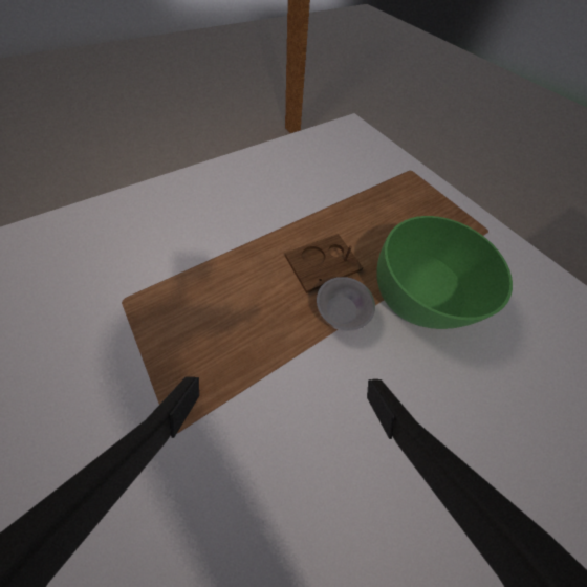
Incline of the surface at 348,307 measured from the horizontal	1 degree
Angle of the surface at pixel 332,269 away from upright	90 degrees
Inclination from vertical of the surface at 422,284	90 degrees
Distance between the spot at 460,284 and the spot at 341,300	22.1 centimeters
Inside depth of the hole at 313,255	0.7 centimeters
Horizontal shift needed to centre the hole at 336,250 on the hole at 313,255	4.5 centimeters
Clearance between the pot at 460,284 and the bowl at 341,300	2.0 centimeters
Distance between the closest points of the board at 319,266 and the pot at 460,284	2.3 centimeters
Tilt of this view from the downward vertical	28 degrees
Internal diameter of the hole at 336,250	2.8 centimeters
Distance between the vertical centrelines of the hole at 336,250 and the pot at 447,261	16.1 centimeters
